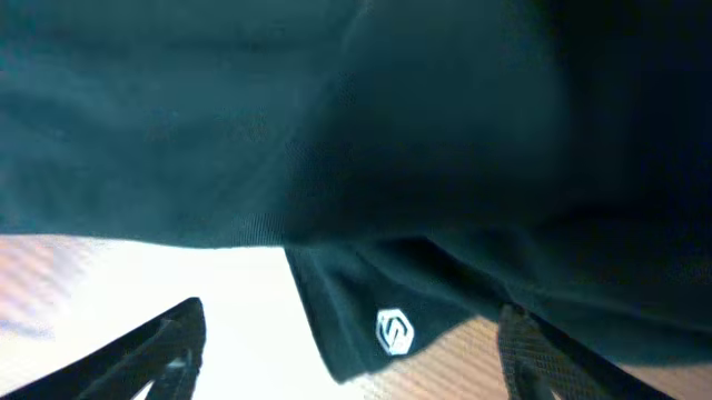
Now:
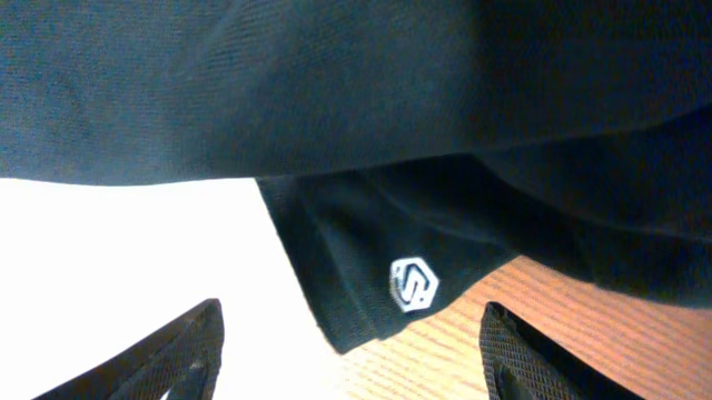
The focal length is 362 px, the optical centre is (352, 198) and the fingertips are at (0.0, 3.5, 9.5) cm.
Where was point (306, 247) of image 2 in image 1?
[316, 298]
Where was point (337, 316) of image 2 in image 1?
[335, 350]
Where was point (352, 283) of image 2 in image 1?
[347, 326]
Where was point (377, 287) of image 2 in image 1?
[366, 330]
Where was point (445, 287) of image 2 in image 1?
[420, 335]
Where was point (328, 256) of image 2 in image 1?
[328, 302]
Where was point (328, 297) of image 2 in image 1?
[329, 335]
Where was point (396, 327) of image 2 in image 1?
[380, 363]
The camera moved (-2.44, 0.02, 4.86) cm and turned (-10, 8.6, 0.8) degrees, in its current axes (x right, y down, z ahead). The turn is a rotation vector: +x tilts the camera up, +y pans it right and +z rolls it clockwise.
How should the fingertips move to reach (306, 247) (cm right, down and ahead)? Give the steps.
Same point in image 1: (316, 298)
Lens distortion: small
Without the rotation = (316, 298) rotated by (10, -8.6, -0.8) degrees = (263, 235)
Parallax in x = 263 - 306 = -43 px
Pixels from centre = 263 - 352 = -89 px
Depth = (focal length * move right - pixels from centre * move ahead) / parallax = (362 * (-2.44) - (-89) * 4.86) / (-43) = (-883.28 - (-432.54)) / (-43) = -450.74 / (-43) = 10.5 cm
Right of the camera = (x - centre x) * depth / focal length = (306 - 352) * 10.5 / 362 = -1.3 cm
Down from the camera = (y - centre y) * depth / focal length = (247 - 198) * 10.5 / 362 = 1.4 cm
Offset = (right, down, depth) - fingertips = (-1.3, 1.4, 10.5) - (0.0, 3.5, 9.5) = (-1.3, -2.1, 1.0) cm
Between the fingers? no
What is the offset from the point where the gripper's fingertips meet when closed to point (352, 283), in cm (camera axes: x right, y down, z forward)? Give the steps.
Same point in image 1: (347, 326)
Lens distortion: small
Without the rotation = (347, 326) rotated by (10, -8.6, -0.8) degrees = (295, 260)
Parallax in x = 295 - 352 = -57 px
Pixels from centre = 295 - 352 = -57 px
Depth = (focal length * move right - pixels from centre * move ahead) / parallax = (362 * (-2.44) - (-57) * 4.86) / (-57) = (-883.28 - (-277.02)) / (-57) = -606.26 / (-57) = 10.6 cm
Right of the camera = (x - centre x) * depth / focal length = (352 - 352) * 10.6 / 362 = 0.0 cm
Down from the camera = (y - centre y) * depth / focal length = (283 - 198) * 10.6 / 362 = 2.5 cm
Offset = (right, down, depth) - fingertips = (0.0, 2.5, 10.6) - (0.0, 3.5, 9.5) = (0.0, -1.0, 1.1) cm
Between the fingers? maybe
